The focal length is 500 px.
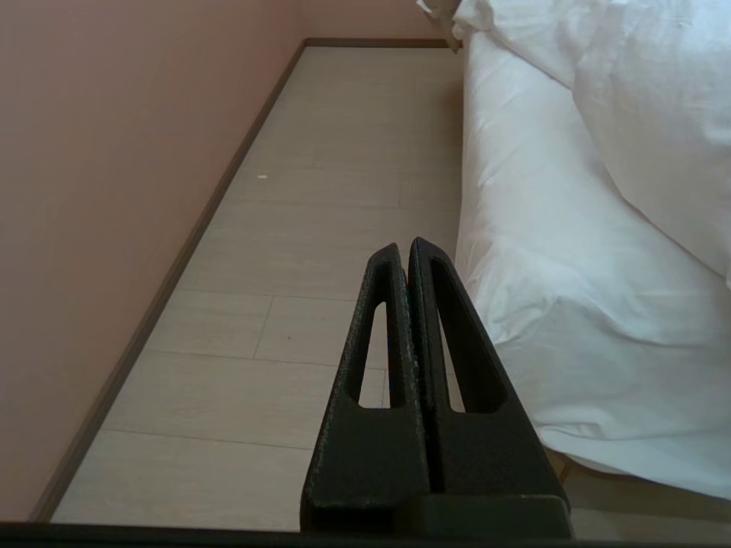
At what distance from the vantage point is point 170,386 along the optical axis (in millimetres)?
1033

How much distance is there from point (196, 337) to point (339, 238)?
0.497 m

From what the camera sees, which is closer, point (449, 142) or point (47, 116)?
point (47, 116)

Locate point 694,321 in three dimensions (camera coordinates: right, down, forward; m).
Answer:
(0.324, 0.047, 0.482)

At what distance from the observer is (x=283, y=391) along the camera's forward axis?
1034 millimetres

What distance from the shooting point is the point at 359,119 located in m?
1.993

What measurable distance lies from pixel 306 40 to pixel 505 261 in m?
2.428

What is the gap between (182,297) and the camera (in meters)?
1.231

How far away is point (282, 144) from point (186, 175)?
606mm

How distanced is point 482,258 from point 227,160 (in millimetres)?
1209

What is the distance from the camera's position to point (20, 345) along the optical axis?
746 mm

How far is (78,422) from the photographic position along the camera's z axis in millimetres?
896

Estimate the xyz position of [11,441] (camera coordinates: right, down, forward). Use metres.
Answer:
(-0.540, 0.256, 0.739)

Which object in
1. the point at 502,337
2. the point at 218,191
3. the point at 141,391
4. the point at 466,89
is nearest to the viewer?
the point at 502,337

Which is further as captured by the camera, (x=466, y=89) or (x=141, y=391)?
(x=141, y=391)

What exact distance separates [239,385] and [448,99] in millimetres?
1589

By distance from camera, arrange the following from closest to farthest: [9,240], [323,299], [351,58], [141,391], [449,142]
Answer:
[9,240] → [141,391] → [323,299] → [449,142] → [351,58]

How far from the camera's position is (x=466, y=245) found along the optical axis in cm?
61.5

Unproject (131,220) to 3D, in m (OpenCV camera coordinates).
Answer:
(-0.492, -0.113, 1.035)

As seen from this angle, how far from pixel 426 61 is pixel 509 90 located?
6.149 feet

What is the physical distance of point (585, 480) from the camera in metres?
0.842

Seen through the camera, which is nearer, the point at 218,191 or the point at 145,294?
the point at 145,294

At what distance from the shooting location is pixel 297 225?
4.822 feet
